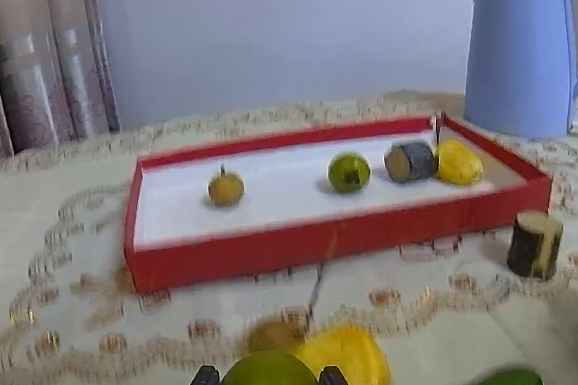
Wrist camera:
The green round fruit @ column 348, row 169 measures 0.035 m across.
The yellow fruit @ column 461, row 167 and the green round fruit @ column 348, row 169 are 0.103 m apart.
